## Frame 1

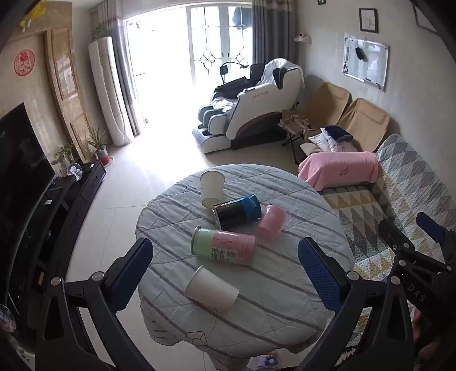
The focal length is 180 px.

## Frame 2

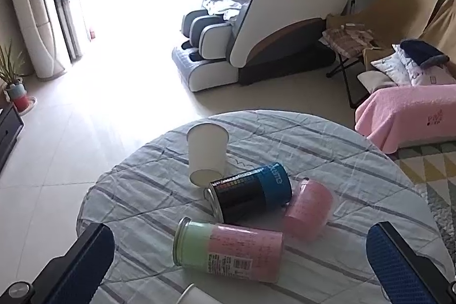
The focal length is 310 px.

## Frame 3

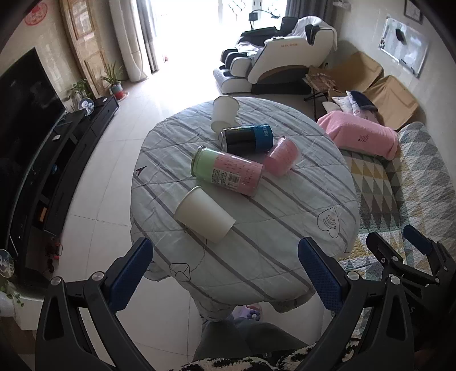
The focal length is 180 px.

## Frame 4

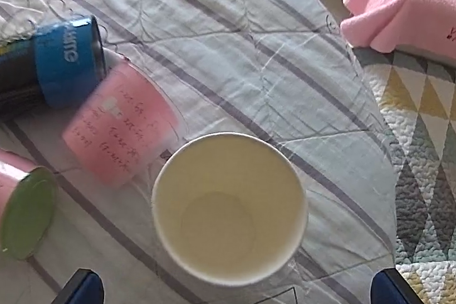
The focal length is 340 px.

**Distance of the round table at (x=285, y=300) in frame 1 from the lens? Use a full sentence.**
The range from the camera to the round table at (x=285, y=300) in frame 1 is 29.1 centimeters.

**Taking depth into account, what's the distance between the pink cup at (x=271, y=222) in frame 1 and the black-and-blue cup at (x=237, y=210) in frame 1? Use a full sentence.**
The estimated distance from the black-and-blue cup at (x=237, y=210) in frame 1 to the pink cup at (x=271, y=222) in frame 1 is 8.4 centimeters.

